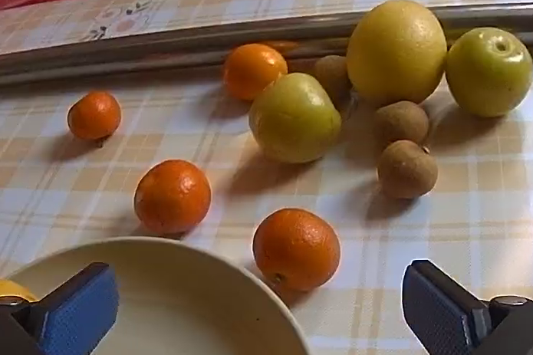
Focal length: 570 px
Question: With x increasing rightward, is the step dx from the orange at column 173, row 194 to the image centre positive?
Answer: yes

Question: If this photo is mirrored horizontally, which side of the orange at column 173, row 194 will the smooth green-yellow fruit at column 395, row 48 be on, right or left?
Answer: left

Question: If the image were displayed upside down on a monitor, which of the smooth green-yellow fruit at column 395, row 48 or the orange at column 173, row 194 would a viewer see further down the screen?
Answer: the smooth green-yellow fruit

